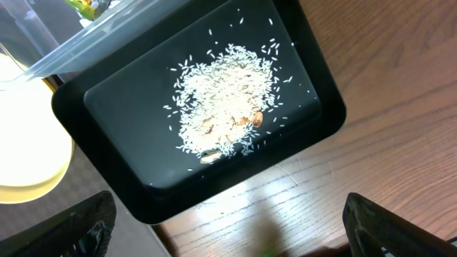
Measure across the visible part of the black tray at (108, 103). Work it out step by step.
Real size ≈ 27.0 cm
Edges: (89, 157), (314, 40)
Size in pixels = sqrt((314 - 89)^2 + (157 - 40)^2) = 254 px
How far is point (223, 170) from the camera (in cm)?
29.6
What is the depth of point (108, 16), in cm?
16.0
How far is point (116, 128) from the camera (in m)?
0.285
